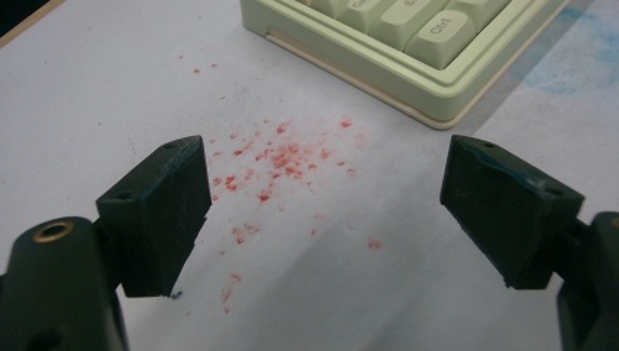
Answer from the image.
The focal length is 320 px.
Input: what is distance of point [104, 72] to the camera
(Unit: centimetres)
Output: 22.9 centimeters.
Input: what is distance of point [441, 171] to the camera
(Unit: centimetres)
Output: 12.5 centimeters.
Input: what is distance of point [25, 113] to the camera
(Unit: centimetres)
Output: 23.2 centimeters.
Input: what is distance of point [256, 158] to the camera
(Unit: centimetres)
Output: 15.3 centimeters.
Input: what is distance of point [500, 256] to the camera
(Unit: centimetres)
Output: 7.9 centimeters.
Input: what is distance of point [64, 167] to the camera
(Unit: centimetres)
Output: 19.1 centimeters.
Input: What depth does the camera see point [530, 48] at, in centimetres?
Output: 13.9 centimeters.
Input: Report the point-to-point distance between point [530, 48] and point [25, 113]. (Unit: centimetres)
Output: 32.2 centimeters.
